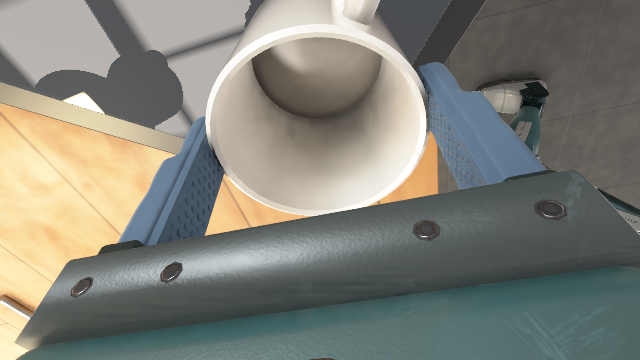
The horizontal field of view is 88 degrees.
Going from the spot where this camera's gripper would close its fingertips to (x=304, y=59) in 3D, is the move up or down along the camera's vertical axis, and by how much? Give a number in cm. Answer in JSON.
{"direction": "up", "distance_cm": 4.1}

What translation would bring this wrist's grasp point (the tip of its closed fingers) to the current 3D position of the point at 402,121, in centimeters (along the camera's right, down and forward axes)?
(4.1, 0.3, 0.8)

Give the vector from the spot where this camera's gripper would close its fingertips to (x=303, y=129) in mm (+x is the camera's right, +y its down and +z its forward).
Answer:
(-9, -1, 64)

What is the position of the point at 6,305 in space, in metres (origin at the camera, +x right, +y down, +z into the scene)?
(-0.381, 0.153, 0.404)

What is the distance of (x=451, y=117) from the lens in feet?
0.344

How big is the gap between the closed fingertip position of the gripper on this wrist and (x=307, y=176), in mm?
43

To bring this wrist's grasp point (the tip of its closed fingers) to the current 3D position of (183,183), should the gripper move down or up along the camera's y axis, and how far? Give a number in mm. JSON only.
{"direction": "down", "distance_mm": 32}

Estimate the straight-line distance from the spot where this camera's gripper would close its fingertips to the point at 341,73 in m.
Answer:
0.067

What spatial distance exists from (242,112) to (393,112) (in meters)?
0.078

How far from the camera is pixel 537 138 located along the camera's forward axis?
2.683 feet

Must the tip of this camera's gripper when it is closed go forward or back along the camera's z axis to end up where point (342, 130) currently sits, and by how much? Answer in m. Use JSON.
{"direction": "forward", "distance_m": 0.059}

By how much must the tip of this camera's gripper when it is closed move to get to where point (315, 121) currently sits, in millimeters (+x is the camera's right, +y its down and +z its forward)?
(-2, -8, 73)

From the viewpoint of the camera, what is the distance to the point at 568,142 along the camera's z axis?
119.9cm

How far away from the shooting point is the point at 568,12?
914 millimetres

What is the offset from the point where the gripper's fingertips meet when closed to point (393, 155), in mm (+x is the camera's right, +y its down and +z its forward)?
(37, 19, 10)

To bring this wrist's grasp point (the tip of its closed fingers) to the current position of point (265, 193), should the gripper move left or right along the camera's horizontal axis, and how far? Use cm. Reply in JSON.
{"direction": "left", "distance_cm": 2.5}

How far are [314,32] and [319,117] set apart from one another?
0.386 ft

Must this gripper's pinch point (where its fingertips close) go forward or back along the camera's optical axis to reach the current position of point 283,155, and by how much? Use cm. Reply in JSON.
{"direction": "forward", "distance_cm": 3.8}

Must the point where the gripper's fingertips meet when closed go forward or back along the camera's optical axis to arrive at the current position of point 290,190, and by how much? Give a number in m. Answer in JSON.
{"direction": "forward", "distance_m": 0.020}

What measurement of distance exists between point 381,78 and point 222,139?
0.349 feet
